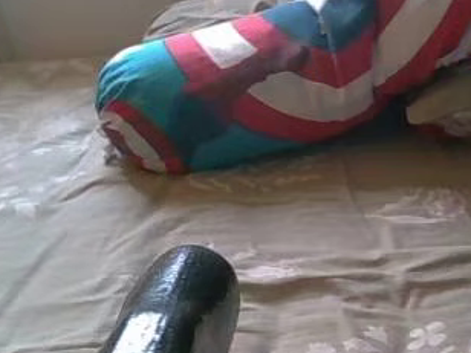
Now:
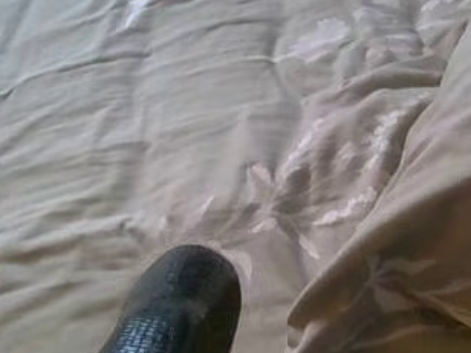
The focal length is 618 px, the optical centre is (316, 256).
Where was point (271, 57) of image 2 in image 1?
out of view
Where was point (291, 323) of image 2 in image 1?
out of view
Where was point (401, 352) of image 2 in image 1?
out of view
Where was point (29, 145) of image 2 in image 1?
out of view
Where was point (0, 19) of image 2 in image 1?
[6, 281]
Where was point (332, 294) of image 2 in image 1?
out of view
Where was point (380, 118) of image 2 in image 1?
out of view
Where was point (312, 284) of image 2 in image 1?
out of view
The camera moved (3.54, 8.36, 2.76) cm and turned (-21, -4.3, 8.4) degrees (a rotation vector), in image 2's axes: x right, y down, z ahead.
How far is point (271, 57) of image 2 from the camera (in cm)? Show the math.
In image 1: out of view, so can't triangulate
Depth by eye ~ 58.5 cm
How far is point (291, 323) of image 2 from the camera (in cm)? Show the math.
In image 1: out of view, so can't triangulate
Depth by eye ~ 37.0 cm
